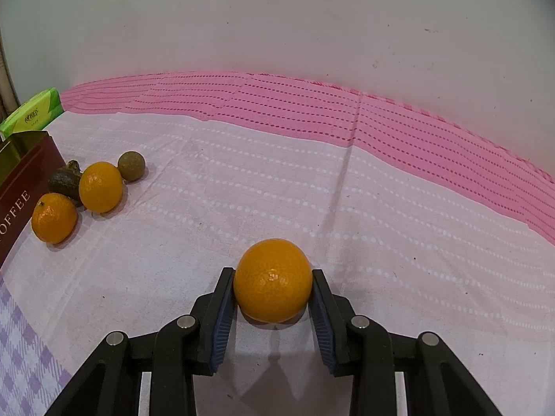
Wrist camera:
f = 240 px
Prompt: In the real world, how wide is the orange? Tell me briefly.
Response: Around 0.035 meters across.

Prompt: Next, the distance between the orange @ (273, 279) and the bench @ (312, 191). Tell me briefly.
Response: Somewhere around 0.089 meters.

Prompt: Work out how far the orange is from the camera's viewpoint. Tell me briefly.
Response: 0.096 meters from the camera.

